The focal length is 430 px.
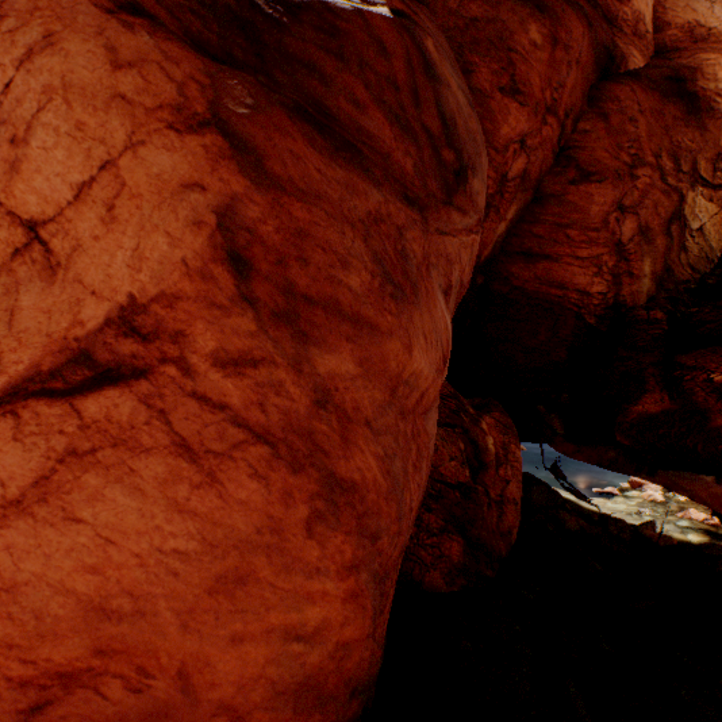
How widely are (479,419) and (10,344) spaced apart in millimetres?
14150

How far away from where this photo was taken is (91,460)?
5.85 meters

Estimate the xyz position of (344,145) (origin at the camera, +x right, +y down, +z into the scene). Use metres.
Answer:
(-0.35, -4.27, 8.73)

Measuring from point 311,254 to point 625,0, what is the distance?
19180 mm

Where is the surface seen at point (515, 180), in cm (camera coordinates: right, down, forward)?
(582, -678, 1677)

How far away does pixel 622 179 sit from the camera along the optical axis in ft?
55.7

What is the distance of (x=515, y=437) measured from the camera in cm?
1661

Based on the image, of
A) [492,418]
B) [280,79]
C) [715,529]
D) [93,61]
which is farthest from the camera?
[715,529]

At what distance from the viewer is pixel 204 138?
699 cm

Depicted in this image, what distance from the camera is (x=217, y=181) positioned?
686 cm

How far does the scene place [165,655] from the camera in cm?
596

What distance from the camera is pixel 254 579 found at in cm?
633

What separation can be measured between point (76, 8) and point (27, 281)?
4.67 m

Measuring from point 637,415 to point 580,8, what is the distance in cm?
1471

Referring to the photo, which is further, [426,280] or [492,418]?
[492,418]

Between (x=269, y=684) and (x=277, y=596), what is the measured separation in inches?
54.7

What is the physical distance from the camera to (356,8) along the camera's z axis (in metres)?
9.40

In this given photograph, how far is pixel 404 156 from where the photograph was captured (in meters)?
9.83

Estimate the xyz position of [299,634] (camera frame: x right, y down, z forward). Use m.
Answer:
(-0.98, 4.32, 6.66)

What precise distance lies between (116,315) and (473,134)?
33.4 feet

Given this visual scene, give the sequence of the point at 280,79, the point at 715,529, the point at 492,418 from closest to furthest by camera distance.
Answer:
the point at 280,79 < the point at 492,418 < the point at 715,529

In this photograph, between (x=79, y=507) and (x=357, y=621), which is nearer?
(x=79, y=507)

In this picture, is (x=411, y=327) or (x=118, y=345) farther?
(x=411, y=327)
